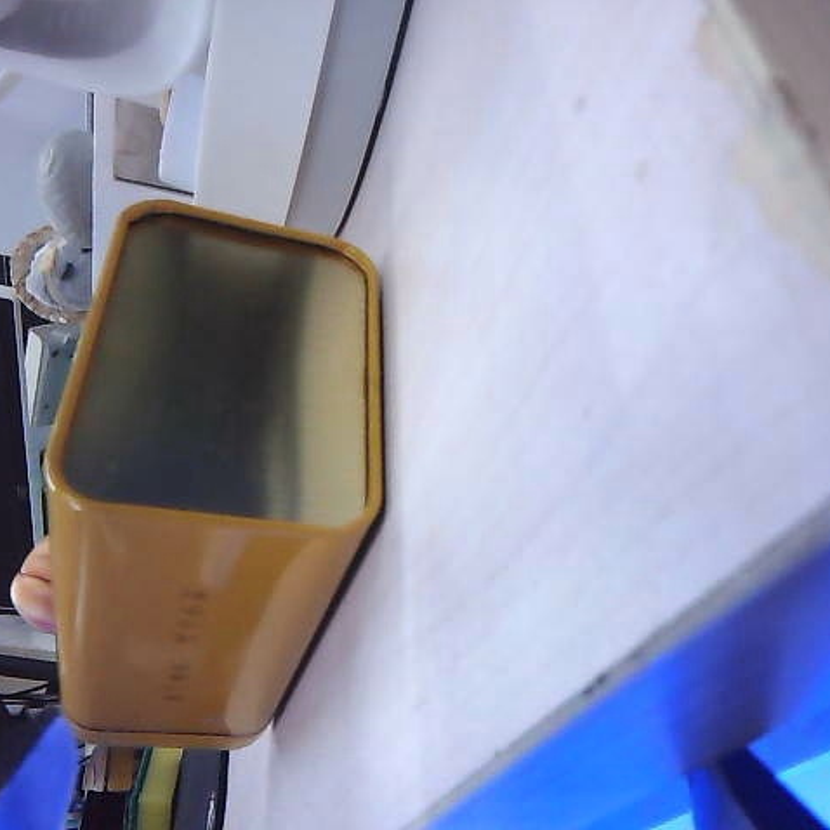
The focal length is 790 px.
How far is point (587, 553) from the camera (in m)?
0.08
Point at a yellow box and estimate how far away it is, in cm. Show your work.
Position in the image: (214, 457)
Endpoints: (47, 451), (371, 526)
Size in the image = √((371 - 47)² + (526 - 451)²) = 333 px
True size ≈ 5.8 cm
Distance from the camera = focal length × true size / size in the image = 790 × 5.8 / 333 = 13.8 cm
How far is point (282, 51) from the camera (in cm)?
21.4
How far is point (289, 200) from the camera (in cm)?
24.9
